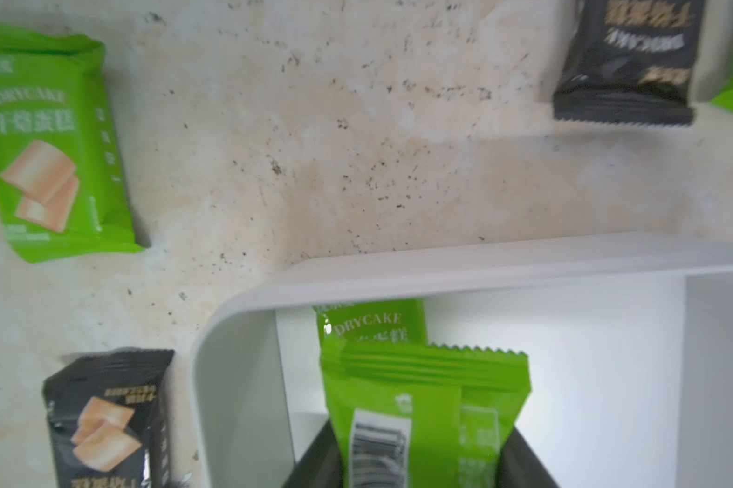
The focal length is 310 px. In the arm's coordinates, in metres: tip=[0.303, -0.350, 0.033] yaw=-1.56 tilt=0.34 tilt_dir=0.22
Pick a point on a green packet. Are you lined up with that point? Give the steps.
Green packet: pixel (424, 406)
Going straight down, the gripper lands at: (403, 414)
Gap right in the picture ≈ 0.006 m
Gap up in the picture ≈ 0.020 m
Picture right, in the arm's axes = (cos(yaw), sin(yaw)) = (cos(-1.56), sin(-1.56)) = (0.011, -1.000)
Picture up, in the arm's axes = (-sin(yaw), cos(yaw)) = (1.000, 0.011)
Move = gap right * picture right + gap up * picture up = 0.006 * (0.011, -1.000) + 0.020 * (1.000, 0.011) = (0.020, -0.006) m
Target = tip + move = (0.303, -0.350) + (0.020, -0.006) = (0.323, -0.356) m
Distance to move = sqrt(0.020^2 + (-0.006)^2) = 0.021 m
Lined up (within 0.02 m)? 0.021 >= 0.02, so no
